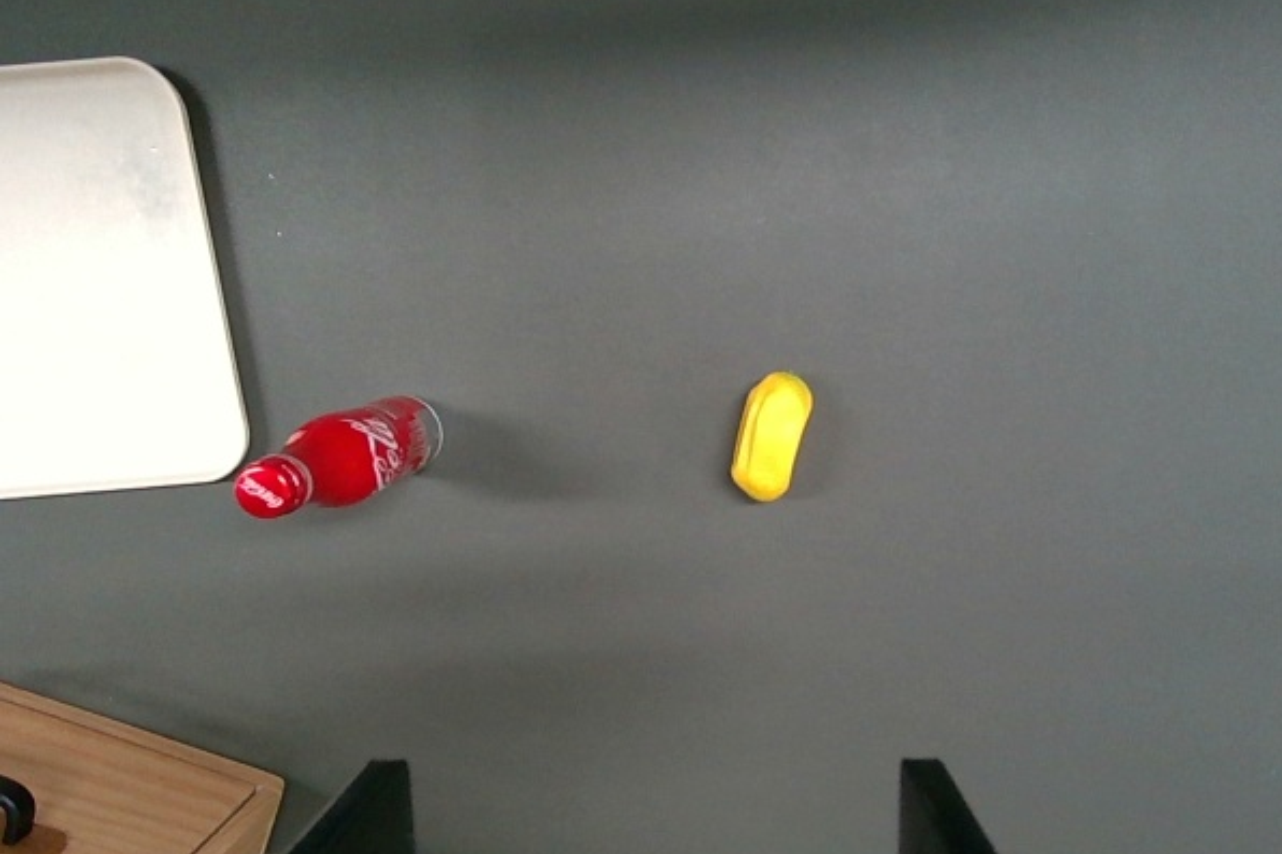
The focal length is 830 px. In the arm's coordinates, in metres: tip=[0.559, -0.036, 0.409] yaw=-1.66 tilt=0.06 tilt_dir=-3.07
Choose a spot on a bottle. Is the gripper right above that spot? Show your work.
Bottle: pixel (340, 457)
Where the gripper would land: (680, 453)
Error right in the picture ≈ -0.175 m
Error up in the picture ≈ 0.022 m
Picture right, in the arm's axes = (cos(yaw), sin(yaw)) = (cos(-1.66), sin(-1.66)) = (-0.089, -0.996)
Picture up, in the arm's axes = (-sin(yaw), cos(yaw)) = (0.996, -0.089)
Move = error right × picture right + error up × picture up = -0.175 × (-0.089, -0.996) + 0.022 × (0.996, -0.089) = (0.037, 0.172) m
Target = tip + move = (0.559, -0.036) + (0.037, 0.172) = (0.596, 0.136) m
Distance to move = √(0.037² + 0.172²) = 0.176 m
Lined up (within 0.02 m)? 0.176 ≥ 0.02, so no
